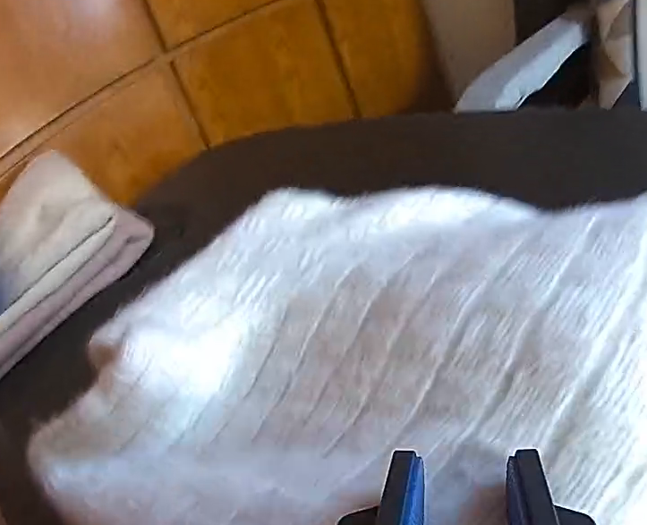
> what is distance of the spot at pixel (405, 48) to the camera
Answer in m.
1.336
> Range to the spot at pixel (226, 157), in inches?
31.0
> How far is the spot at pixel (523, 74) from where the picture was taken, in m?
0.674
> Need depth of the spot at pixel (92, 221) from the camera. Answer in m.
0.549
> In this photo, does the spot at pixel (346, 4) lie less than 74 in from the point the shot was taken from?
Yes.
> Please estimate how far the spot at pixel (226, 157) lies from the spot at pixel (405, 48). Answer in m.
0.757
